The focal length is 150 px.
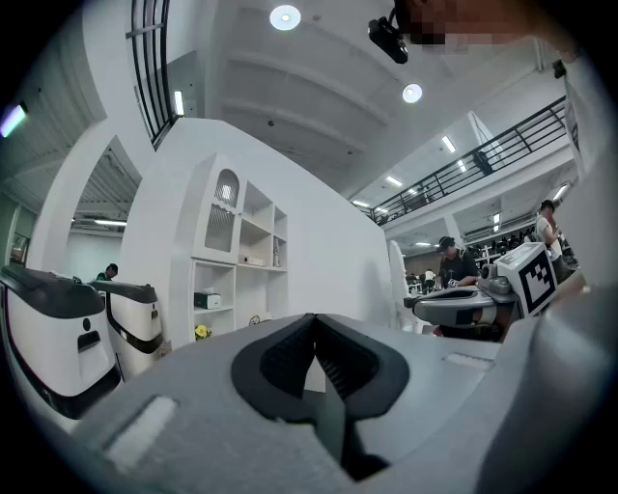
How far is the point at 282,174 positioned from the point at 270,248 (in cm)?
130.3

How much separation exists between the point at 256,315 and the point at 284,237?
0.856 metres

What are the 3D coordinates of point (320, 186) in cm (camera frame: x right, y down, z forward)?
(15.5, -94.2, 227.2)

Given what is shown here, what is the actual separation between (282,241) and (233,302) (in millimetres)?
835

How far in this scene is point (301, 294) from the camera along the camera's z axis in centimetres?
155.0

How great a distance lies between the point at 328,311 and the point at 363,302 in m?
0.626

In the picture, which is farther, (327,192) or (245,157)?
(327,192)

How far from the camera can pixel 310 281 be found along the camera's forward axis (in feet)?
5.432

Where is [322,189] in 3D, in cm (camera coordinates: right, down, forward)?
(18.5, -89.1, 226.9)

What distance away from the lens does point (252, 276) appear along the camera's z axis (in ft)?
4.765

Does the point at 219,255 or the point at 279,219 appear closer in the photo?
the point at 219,255

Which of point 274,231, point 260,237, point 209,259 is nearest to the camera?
point 209,259

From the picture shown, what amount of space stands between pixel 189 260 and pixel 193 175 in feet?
1.965

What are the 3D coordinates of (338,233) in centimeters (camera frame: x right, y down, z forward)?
(41.1, -17.0, 211.9)

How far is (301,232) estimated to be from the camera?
1807 millimetres

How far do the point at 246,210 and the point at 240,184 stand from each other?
17.69 inches

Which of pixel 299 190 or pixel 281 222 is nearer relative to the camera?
pixel 281 222

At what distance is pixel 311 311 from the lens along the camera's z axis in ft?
5.095

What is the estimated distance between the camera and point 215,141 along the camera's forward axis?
162.8 centimetres

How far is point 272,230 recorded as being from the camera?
1.294 metres

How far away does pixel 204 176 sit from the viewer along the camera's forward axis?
684mm

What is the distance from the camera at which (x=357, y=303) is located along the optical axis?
192.0 cm

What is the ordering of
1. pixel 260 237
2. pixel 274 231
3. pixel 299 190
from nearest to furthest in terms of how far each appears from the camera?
pixel 260 237
pixel 274 231
pixel 299 190
